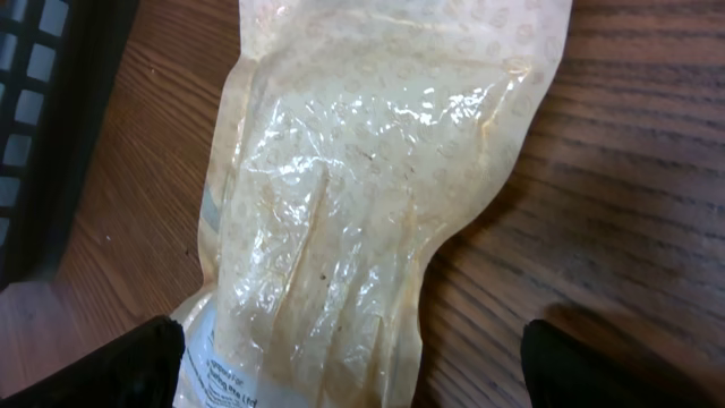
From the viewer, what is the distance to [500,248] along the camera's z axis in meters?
0.122

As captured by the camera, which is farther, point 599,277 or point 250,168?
point 250,168

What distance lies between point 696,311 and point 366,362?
0.296ft

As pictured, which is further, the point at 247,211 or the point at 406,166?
the point at 247,211

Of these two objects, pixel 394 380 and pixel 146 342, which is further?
pixel 394 380

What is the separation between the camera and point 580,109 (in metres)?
0.114

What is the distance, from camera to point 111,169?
0.311 meters

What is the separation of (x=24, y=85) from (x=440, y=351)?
1.168ft

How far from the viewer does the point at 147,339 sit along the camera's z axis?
3.08 inches

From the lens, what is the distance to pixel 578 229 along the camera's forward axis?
110mm

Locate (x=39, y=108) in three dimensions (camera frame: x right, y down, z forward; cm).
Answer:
(-25.8, -7.6, 29.4)

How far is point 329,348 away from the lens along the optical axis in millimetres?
117

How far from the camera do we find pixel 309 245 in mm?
119

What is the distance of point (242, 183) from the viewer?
130mm

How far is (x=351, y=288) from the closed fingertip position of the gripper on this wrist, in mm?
23

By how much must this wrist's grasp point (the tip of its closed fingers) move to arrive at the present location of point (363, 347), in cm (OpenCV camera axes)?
(0.1, 1.1, 2.2)

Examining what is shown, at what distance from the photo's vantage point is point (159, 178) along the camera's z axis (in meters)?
0.261

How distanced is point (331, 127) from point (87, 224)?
1.044 ft

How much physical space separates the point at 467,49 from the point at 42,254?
0.423 meters

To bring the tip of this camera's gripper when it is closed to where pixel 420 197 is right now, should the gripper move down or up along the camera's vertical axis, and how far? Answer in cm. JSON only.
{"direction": "up", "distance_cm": 3.6}

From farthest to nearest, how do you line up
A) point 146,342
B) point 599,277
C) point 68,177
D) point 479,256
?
point 68,177 > point 479,256 > point 599,277 > point 146,342

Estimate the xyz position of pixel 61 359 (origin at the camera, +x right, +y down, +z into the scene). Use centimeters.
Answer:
(-26.6, 14.1, 32.5)

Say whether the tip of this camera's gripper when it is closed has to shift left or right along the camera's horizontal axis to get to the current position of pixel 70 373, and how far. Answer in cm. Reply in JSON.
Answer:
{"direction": "left", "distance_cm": 5.1}

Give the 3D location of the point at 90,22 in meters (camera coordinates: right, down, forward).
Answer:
(-0.222, -0.149, 0.300)

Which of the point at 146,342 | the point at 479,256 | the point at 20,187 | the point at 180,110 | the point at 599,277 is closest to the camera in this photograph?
the point at 146,342

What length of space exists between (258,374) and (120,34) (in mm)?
343
